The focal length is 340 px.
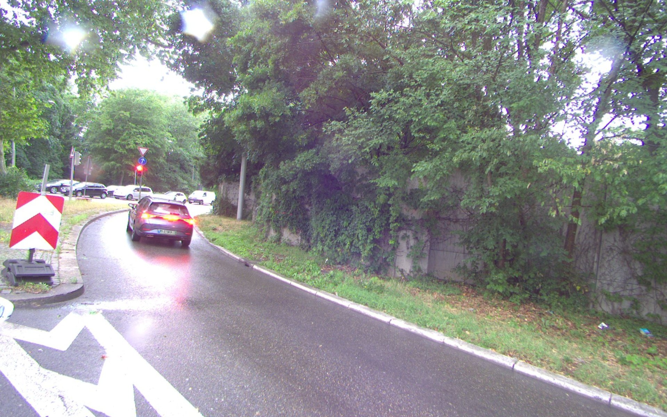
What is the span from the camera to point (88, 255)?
7602mm

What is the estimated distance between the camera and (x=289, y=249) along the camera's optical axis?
1173cm

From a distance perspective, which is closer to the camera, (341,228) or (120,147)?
(341,228)

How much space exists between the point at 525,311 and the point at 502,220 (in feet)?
5.87

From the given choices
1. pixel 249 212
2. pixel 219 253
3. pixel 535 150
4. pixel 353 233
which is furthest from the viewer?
pixel 249 212

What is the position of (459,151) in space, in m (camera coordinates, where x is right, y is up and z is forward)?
(2.17, 1.11, 5.98)

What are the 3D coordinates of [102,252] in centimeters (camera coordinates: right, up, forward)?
(-561, -80, 826)

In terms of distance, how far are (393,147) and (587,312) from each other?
5.54m

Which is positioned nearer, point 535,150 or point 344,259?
point 535,150

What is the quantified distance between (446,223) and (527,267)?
9.02 feet

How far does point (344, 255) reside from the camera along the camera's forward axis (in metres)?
10.0

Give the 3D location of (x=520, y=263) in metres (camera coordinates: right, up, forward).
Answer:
(4.85, -1.14, 8.93)

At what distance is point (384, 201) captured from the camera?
8077 millimetres

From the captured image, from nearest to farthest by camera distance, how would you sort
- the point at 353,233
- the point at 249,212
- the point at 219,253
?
1. the point at 353,233
2. the point at 219,253
3. the point at 249,212

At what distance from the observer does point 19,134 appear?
17839 mm

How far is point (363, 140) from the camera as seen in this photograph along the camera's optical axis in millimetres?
6867

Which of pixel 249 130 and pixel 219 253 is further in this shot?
pixel 219 253

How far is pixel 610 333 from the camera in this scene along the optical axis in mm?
5872

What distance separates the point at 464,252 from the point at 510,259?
2.44 m

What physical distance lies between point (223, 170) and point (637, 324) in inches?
983

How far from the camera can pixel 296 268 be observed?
9.60 m

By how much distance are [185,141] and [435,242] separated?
66273mm

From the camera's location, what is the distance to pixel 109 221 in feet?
51.2
